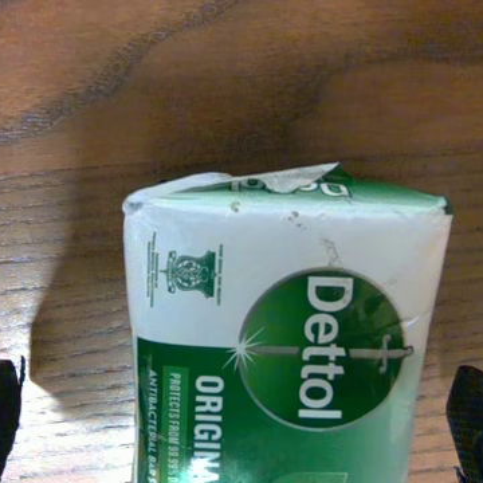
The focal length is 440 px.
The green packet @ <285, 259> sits 41 mm from the gripper's fingertips.
